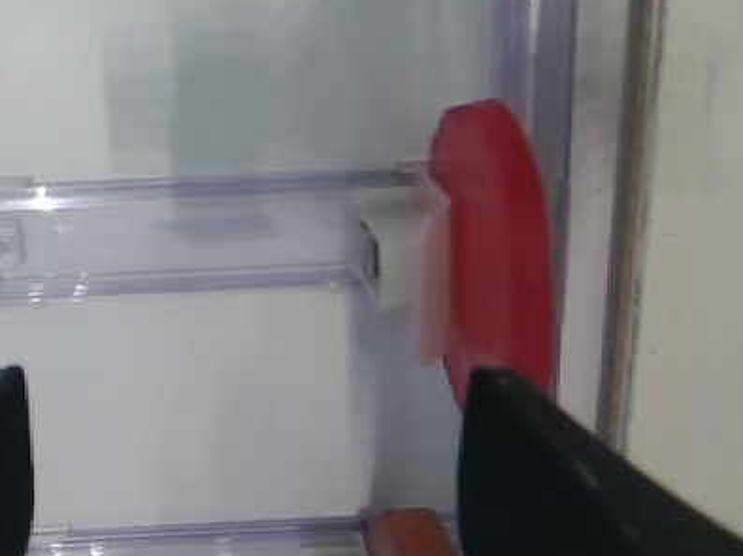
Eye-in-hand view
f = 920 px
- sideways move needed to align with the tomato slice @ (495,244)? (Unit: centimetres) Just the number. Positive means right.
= +5.3
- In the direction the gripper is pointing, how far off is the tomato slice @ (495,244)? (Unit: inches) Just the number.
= 2.9
